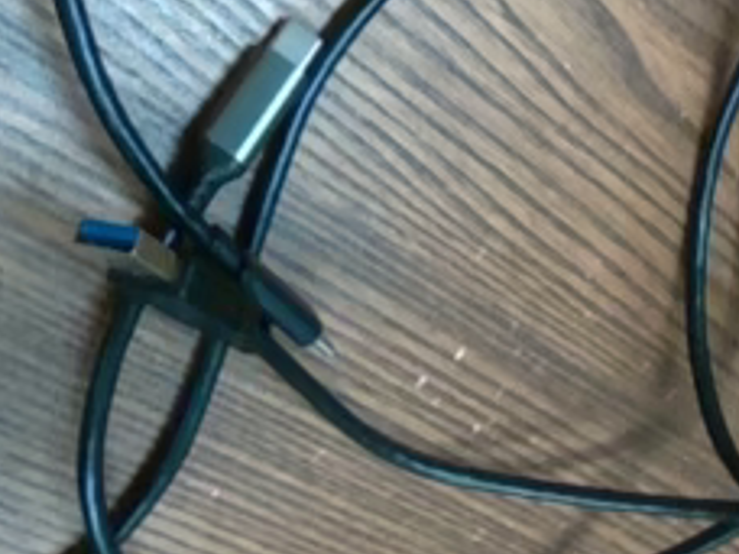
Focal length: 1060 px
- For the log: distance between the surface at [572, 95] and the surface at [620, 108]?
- Close to 13 millimeters.
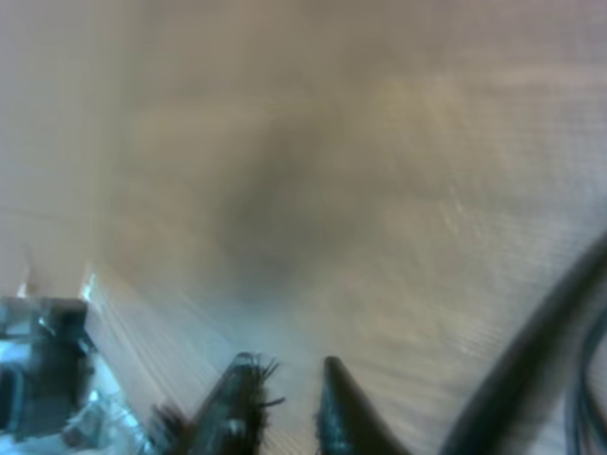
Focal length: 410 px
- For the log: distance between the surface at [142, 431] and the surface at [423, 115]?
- Close to 503 millimeters.
